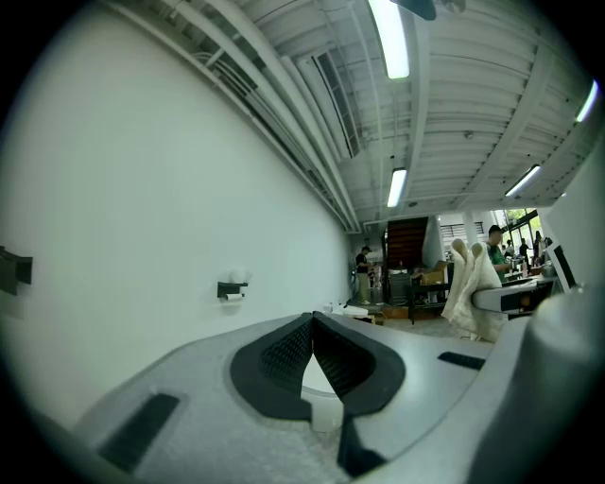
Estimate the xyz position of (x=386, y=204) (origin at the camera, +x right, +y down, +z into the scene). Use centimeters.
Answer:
(191.4, -89.5, 308.1)

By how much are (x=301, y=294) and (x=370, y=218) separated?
308.6 centimetres

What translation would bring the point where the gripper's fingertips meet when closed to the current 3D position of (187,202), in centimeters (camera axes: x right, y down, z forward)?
(-66.1, -27.3, 53.7)

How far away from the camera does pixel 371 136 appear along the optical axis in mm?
1509

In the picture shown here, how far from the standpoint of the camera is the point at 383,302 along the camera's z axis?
364.5cm

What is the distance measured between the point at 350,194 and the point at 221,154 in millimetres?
2602

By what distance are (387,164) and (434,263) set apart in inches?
133.29

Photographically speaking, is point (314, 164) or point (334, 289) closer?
point (314, 164)

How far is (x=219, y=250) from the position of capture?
2.691 ft

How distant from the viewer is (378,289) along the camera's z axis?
4660mm

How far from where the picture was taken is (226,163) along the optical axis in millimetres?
878

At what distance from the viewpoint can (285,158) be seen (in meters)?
1.596

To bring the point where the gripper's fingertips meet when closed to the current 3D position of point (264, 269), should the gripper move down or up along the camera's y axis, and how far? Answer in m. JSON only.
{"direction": "down", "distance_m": 0.179}

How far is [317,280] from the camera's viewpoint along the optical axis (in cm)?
213.2

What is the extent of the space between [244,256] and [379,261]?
196.19 inches

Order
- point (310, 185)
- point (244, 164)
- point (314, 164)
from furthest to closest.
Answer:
point (310, 185), point (314, 164), point (244, 164)

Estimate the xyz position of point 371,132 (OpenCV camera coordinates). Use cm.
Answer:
(82.8, -138.8, 145.5)

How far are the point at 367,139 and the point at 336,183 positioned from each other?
790 millimetres

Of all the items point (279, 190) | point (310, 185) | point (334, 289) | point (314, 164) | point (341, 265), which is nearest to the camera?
point (279, 190)

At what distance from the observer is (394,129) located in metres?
1.332

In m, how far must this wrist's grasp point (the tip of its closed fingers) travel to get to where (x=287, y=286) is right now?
1.414

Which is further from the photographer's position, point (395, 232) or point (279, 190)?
point (395, 232)

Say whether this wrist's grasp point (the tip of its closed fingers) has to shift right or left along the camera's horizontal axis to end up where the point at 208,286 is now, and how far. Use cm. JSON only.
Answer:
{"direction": "left", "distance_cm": 57.5}

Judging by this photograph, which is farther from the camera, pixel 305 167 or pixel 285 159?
pixel 305 167

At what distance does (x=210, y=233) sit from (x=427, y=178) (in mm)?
3306

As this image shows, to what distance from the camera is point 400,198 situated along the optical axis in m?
2.602

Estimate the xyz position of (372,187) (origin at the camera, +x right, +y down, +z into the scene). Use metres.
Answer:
(1.339, -1.089, 2.592)
